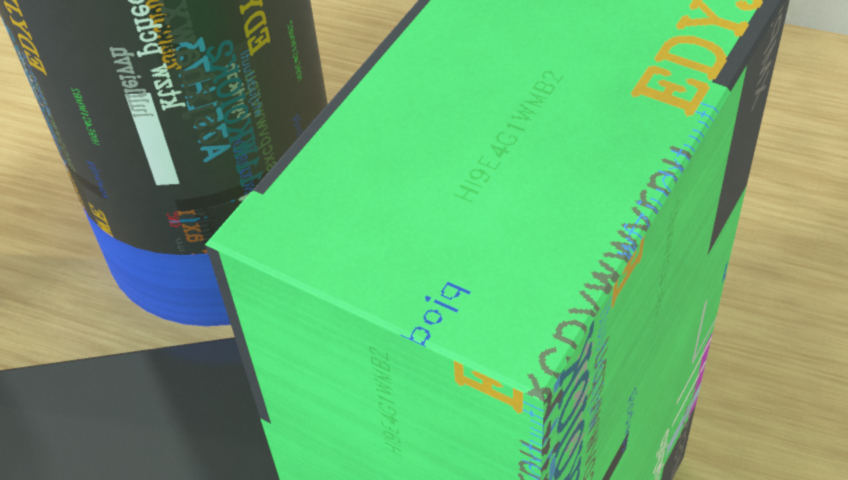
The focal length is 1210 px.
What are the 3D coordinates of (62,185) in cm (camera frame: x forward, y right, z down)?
(45.9, -13.8, -2.1)

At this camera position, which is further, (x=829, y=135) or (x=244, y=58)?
(x=829, y=135)

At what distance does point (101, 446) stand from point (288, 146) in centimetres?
11.1

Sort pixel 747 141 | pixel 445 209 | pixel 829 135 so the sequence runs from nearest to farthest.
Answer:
pixel 445 209 → pixel 747 141 → pixel 829 135

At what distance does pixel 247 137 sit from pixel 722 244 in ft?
0.480

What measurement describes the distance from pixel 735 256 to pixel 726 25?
0.687 ft

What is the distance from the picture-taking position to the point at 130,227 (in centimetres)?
37.7

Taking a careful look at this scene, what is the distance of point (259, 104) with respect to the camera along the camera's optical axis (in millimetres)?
348

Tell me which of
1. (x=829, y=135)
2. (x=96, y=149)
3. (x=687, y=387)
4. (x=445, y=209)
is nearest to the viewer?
(x=445, y=209)

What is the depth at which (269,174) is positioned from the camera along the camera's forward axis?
0.206 metres

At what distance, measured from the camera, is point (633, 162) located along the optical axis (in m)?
0.203

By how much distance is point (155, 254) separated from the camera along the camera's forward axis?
1.265ft

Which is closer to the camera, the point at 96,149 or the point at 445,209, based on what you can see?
the point at 445,209

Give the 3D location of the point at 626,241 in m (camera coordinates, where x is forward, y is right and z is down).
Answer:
(0.193, 0.032, 0.000)

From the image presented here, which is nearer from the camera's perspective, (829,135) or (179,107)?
(179,107)

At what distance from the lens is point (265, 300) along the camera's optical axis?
201 millimetres

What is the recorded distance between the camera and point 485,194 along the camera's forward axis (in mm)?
201

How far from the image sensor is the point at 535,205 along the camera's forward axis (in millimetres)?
199

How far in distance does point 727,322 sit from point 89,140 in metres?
0.213

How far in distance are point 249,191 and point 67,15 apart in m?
0.083

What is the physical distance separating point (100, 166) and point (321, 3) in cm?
18.6

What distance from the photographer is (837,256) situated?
0.418m

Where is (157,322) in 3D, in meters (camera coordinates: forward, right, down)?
(0.417, -0.092, 0.029)
